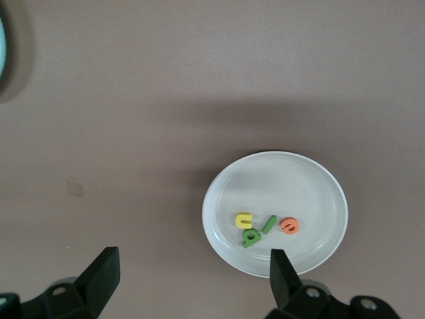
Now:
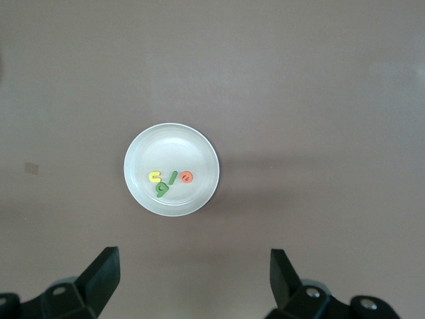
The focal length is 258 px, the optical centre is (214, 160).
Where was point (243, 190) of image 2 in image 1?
[371, 251]
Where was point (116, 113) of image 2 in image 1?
[195, 125]
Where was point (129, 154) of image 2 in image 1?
[213, 187]
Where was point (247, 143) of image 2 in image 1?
[394, 187]
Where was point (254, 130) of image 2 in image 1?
[410, 169]
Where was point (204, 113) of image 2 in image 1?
[334, 136]
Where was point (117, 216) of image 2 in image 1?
[183, 261]
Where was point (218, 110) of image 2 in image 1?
[356, 134]
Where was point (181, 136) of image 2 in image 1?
[292, 168]
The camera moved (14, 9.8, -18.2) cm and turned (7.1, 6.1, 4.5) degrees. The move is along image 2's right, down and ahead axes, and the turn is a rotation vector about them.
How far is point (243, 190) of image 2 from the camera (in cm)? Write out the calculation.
Match in image 1: (371, 251)
Lens distortion: small
Without the rotation = (371, 251) rotated by (-7.1, -6.1, -4.5) degrees = (350, 270)
Shift in x = 350 - 243 = 107 px
Pixels from centre = 350 - 214 = 136 px
Depth = (focal length * move right - pixels from centre * move ahead) / shift = (258 * 14 - 136 * (-18.2)) / 107 = (3612 - (-2475.2)) / 107 = 6087.2 / 107 = 56.9 cm
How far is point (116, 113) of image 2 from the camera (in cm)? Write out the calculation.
Match in image 1: (195, 125)
Lens distortion: small
Without the rotation = (195, 125) rotated by (-7.1, -6.1, -4.5) degrees = (166, 160)
Shift in x = 166 - 116 = 50 px
Pixels from centre = 166 - 214 = -48 px
Depth = (focal length * move right - pixels from centre * move ahead) / shift = (258 * 14 - (-48) * (-18.2)) / 50 = (3612 - 873.6) / 50 = 2738.4 / 50 = 54.8 cm
